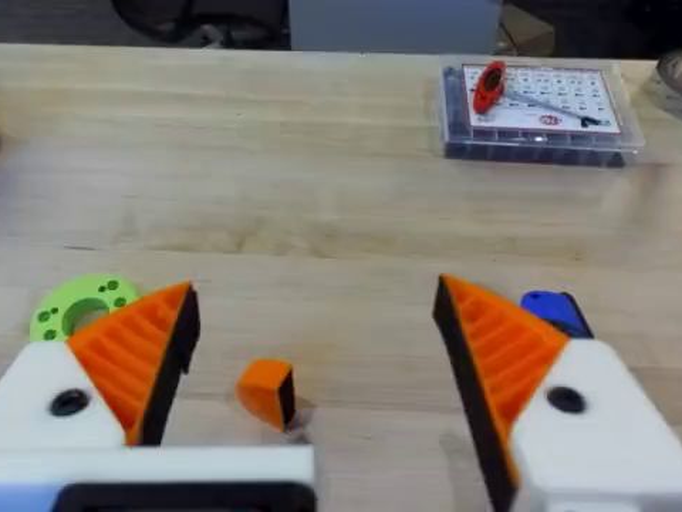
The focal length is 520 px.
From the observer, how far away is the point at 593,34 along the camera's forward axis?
223.2cm

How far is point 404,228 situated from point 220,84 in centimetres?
29.2

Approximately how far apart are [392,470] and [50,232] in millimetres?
373

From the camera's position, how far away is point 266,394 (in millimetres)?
332

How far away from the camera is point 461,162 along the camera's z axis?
55.2 cm

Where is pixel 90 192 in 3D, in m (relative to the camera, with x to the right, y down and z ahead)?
(-0.253, -0.064, 0.507)

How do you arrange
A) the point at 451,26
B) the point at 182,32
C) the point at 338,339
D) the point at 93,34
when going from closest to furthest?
the point at 338,339
the point at 451,26
the point at 182,32
the point at 93,34

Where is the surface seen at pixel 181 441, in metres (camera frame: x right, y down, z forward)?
(-0.118, 0.137, 0.379)

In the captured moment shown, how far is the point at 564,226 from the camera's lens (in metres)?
0.510

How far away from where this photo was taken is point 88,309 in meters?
0.426

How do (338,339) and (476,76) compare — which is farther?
(476,76)

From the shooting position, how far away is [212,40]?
73.64 inches

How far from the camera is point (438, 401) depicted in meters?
0.408

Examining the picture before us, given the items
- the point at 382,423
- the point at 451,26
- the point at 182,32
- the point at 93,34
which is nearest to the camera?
the point at 382,423

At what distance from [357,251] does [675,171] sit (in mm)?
349

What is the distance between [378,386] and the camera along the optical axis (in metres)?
0.412

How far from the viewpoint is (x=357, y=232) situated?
49.5 cm

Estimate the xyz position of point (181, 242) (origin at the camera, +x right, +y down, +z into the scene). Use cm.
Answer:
(-15.0, -1.3, 47.9)

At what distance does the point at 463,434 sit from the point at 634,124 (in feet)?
1.205

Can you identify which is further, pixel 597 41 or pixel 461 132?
pixel 597 41

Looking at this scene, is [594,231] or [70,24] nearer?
[594,231]

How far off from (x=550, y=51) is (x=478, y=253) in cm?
196.8

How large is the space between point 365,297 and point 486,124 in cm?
22.4
